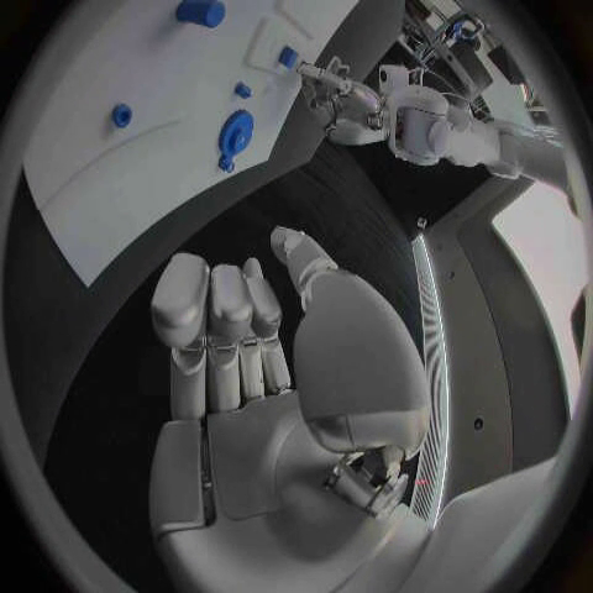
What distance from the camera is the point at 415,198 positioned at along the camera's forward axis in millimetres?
1923

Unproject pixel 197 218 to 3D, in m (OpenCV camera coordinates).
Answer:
(-0.177, -0.117, 0.268)

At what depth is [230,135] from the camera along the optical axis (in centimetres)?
17.3

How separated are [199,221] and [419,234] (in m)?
2.971

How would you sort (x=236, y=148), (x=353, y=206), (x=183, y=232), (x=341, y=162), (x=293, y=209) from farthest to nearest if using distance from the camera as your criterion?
1. (x=341, y=162)
2. (x=353, y=206)
3. (x=293, y=209)
4. (x=183, y=232)
5. (x=236, y=148)

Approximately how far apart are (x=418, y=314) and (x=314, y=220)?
1363 millimetres

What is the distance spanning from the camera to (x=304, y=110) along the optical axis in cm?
29.9

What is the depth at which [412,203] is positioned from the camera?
1992mm

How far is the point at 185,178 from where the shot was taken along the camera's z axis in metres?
0.172

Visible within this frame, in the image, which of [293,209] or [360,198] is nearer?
[293,209]

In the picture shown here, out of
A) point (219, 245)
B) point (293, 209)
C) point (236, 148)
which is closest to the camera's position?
point (236, 148)

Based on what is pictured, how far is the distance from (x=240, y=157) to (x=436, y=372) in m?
1.714

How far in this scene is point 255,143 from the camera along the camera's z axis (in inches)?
9.95

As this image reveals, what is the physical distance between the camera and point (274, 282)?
0.782 metres

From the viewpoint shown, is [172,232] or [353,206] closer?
[172,232]

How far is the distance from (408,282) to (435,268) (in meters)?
0.516

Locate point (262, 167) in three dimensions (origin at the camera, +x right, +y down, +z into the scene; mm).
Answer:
(-72, -255, 360)

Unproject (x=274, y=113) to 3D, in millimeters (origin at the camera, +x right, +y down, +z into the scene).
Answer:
(-30, -261, 226)

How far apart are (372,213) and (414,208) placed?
42.39 inches

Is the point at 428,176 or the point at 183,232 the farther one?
the point at 428,176

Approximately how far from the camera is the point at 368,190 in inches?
74.46

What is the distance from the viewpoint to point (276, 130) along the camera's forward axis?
10.72 inches

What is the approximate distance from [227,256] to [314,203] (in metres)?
0.752
